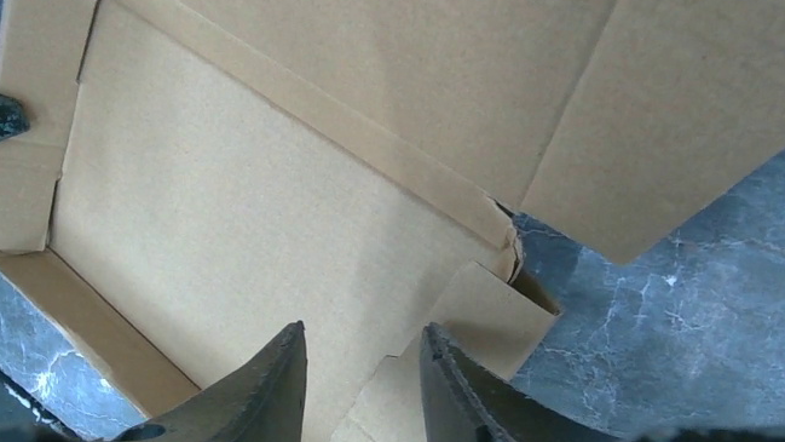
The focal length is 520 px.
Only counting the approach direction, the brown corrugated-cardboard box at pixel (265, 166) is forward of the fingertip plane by 2.9in.
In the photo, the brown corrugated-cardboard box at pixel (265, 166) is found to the left of the gripper.
